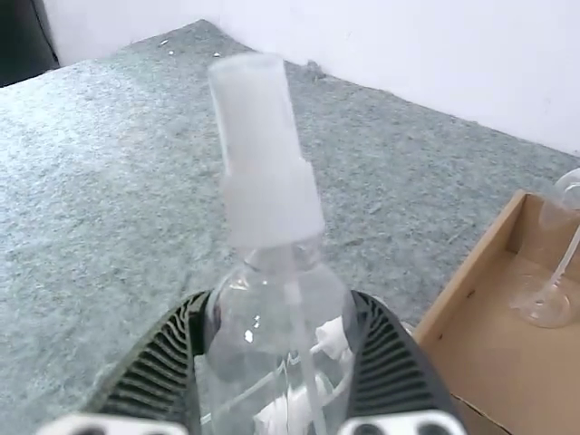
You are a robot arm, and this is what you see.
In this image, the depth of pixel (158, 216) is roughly 392 mm.
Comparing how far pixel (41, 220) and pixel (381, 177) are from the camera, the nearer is pixel (41, 220).
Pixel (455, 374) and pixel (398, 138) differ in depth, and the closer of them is pixel (455, 374).
